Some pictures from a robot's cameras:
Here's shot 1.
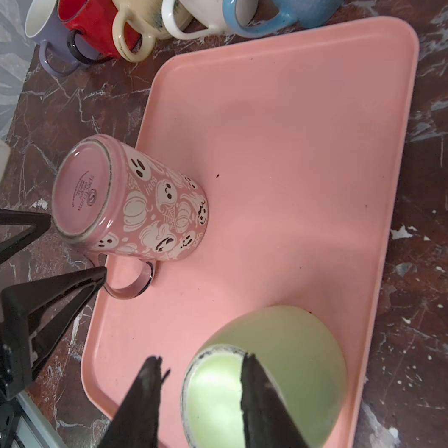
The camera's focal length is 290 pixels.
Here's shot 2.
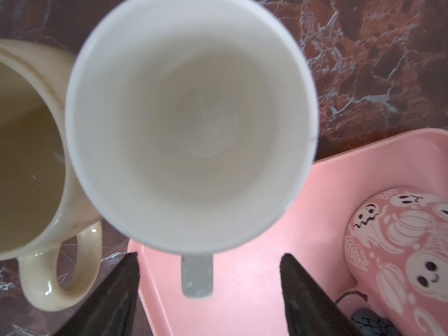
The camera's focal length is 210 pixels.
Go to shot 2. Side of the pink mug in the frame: right.
